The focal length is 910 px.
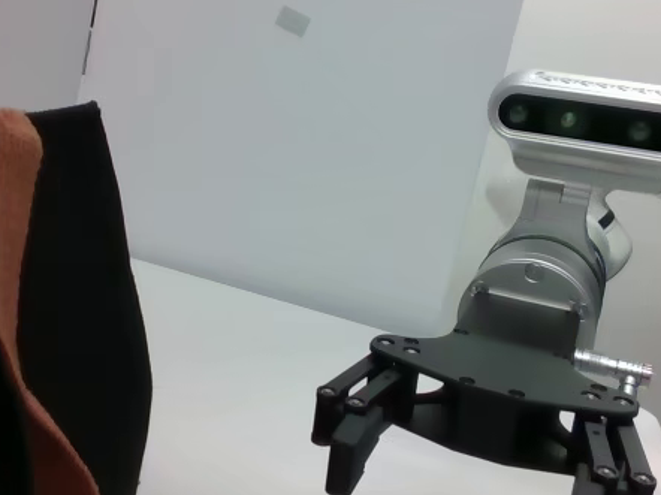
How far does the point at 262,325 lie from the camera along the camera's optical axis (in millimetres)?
792

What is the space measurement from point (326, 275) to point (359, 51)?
8.85 inches

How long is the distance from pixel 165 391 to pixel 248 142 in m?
0.372

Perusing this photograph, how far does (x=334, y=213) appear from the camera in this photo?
908mm

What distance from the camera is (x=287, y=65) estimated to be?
884 millimetres

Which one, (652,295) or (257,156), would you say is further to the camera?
(652,295)

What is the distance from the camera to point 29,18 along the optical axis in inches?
30.86

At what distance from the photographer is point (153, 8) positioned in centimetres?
88.2

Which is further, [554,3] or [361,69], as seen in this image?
[554,3]

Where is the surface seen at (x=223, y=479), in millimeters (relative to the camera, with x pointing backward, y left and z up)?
(-483, 56, -122)

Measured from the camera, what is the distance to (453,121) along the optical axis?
88.4 centimetres

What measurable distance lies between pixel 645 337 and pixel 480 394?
1.497 m

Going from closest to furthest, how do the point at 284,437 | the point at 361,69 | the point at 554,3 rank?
the point at 284,437 < the point at 361,69 < the point at 554,3

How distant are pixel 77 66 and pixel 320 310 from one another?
1.125 ft

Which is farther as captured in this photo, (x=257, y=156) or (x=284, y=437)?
(x=257, y=156)

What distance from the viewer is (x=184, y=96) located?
0.897 metres

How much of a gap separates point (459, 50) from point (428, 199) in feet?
0.481

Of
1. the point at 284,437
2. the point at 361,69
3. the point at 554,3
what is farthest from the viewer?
the point at 554,3

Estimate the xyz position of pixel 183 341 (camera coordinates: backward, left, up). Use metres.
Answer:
(-0.692, 0.112, -0.072)

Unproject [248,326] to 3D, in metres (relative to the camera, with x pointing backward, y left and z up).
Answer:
(-0.775, 0.069, -0.068)

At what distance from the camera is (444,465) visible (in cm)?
57.9

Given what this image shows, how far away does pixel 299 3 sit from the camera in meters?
0.873

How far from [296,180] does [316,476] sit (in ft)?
1.430
